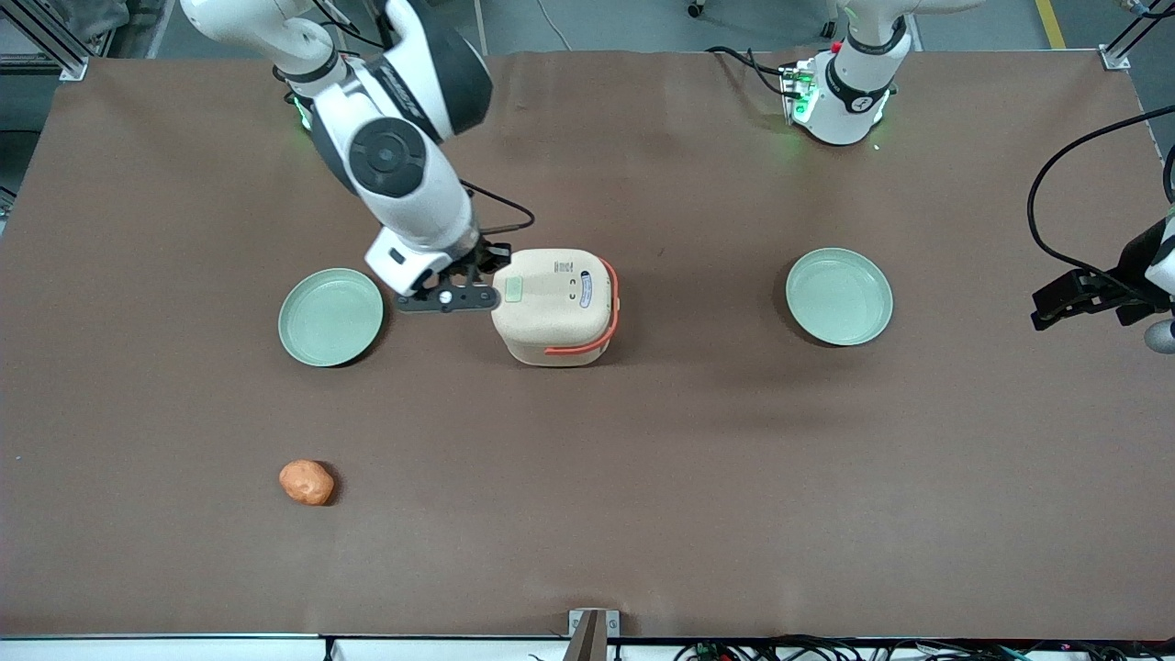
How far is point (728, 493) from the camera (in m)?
1.03
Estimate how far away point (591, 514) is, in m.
1.02
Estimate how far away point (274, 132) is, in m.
1.31
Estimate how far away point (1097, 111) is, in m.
1.31
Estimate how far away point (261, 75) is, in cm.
137.3
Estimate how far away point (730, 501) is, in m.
1.03
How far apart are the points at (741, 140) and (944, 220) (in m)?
0.43
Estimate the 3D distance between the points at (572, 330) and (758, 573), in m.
0.50
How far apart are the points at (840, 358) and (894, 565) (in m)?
0.36
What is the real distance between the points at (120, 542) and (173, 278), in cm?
49.3
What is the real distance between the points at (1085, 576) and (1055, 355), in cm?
37.9
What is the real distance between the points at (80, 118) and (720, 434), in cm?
152.5
